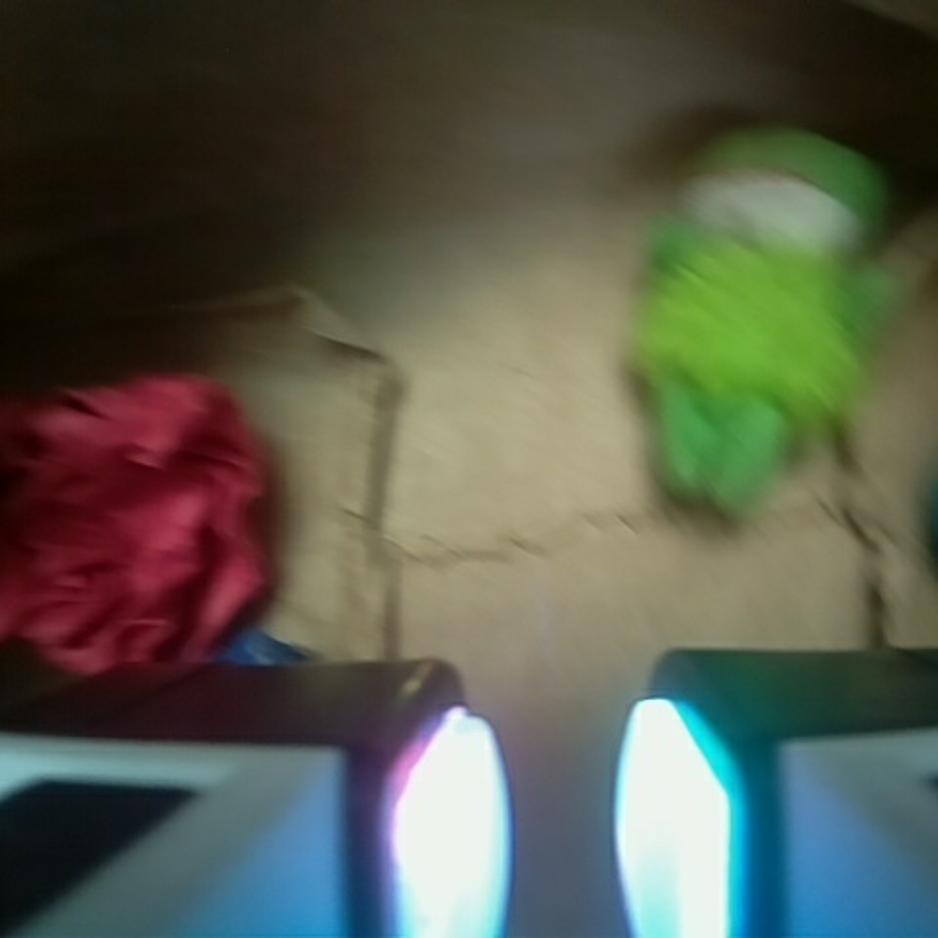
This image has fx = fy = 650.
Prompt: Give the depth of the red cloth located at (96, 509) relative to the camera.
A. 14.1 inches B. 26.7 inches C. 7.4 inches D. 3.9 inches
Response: D

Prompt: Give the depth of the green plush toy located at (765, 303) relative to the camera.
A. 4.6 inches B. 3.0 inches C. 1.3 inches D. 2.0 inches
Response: A

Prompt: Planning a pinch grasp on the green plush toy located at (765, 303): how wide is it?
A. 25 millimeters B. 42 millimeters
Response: B

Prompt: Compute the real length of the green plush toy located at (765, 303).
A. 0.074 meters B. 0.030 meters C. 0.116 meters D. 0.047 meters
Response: A

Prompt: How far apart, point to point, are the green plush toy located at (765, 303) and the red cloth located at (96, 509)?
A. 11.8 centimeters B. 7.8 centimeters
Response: A

